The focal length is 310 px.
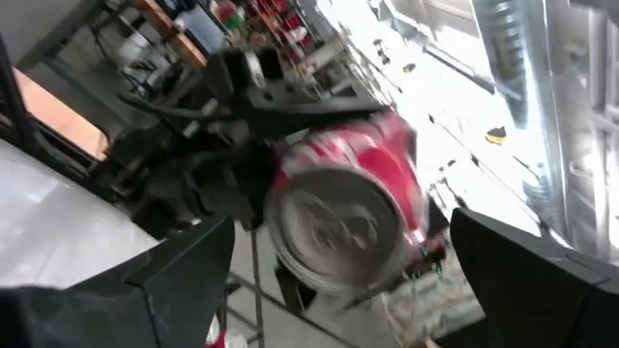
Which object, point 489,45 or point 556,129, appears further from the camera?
point 556,129

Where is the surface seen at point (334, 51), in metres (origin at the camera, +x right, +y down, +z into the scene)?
(0.452, -2.107, 5.374)

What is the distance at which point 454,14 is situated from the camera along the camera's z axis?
3891 mm

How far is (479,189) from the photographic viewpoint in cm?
455.9

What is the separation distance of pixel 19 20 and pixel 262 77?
1.506 metres

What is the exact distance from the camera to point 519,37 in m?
2.776

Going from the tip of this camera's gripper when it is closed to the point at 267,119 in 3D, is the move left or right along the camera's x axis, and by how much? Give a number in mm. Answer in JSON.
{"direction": "left", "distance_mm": 34}

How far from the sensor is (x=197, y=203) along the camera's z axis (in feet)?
0.843

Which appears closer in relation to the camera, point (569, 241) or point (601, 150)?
point (601, 150)

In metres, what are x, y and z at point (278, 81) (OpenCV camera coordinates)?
(-0.019, -0.060, 0.201)

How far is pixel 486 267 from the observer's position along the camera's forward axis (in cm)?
8.5

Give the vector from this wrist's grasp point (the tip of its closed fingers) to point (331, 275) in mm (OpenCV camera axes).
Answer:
(-1, 24, 25)

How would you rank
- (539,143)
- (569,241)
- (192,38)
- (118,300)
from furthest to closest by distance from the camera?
(569,241) → (539,143) → (192,38) → (118,300)

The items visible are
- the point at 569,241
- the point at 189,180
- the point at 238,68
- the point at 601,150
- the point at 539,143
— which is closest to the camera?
the point at 238,68

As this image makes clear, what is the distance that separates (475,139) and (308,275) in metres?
5.012

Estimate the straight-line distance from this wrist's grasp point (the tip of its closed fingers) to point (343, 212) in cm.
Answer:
1.8

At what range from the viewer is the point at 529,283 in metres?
0.071

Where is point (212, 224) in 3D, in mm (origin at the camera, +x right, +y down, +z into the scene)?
(-29, 15, 96)

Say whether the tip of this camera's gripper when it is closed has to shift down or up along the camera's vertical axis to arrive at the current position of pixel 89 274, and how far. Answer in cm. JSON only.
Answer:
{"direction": "down", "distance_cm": 15.0}

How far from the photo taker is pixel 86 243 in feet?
1.842

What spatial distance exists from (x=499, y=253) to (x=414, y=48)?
557.9 cm

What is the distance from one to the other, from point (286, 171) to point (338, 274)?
1.90 inches

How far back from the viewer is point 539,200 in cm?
408.7

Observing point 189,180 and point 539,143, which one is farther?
point 539,143

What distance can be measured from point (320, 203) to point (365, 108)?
6.6 cm

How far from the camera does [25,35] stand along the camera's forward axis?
1.191 m

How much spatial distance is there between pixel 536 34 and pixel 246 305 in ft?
10.762
